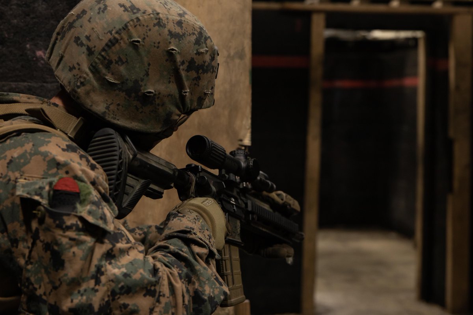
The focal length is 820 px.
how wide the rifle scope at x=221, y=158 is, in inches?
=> 1.7 inches
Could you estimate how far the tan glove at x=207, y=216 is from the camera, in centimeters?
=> 161.4 centimeters
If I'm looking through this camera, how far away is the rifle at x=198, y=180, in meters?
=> 1.694 meters
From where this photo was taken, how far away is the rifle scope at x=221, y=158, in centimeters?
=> 173.0 centimeters
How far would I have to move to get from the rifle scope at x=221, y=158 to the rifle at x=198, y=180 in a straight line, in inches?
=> 2.9 inches
